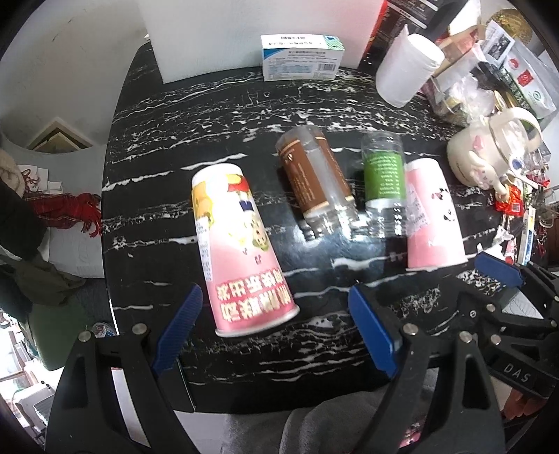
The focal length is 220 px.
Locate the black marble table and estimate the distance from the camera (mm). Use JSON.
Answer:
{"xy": [217, 115], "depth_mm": 287}

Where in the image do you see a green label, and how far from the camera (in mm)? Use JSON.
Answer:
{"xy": [383, 182], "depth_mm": 223}

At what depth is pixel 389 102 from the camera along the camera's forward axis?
0.974 feet

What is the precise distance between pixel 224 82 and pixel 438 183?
35.6 cm

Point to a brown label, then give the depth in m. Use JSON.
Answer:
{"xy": [314, 178], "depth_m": 0.215}

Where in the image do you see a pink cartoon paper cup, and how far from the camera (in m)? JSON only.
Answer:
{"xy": [241, 244], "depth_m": 0.190}

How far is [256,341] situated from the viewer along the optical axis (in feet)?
0.814

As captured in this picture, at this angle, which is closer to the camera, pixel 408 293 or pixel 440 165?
pixel 408 293

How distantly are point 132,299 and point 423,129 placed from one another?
557 millimetres

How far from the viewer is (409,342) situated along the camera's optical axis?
0.205 ft

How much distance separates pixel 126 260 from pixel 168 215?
0.099m

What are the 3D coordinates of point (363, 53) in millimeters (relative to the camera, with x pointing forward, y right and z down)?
(264, 154, -298)

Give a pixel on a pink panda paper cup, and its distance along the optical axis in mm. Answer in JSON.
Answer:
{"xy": [433, 217], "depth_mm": 203}

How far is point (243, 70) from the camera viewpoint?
0.301 meters

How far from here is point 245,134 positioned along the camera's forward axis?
283mm

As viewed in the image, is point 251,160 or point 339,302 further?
point 251,160

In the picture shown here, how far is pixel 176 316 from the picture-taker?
0.267 feet

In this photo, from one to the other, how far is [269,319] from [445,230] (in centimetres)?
21.9

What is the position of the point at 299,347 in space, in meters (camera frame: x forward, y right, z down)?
(0.248, 0.031, 0.164)

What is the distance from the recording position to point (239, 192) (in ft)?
0.691

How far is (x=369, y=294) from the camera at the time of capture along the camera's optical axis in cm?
9.9
